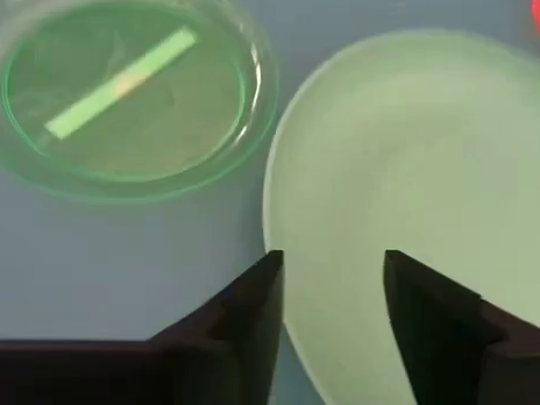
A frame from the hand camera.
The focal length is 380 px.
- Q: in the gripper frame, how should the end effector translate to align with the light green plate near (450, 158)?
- 8.0cm to the right and 0.2cm up
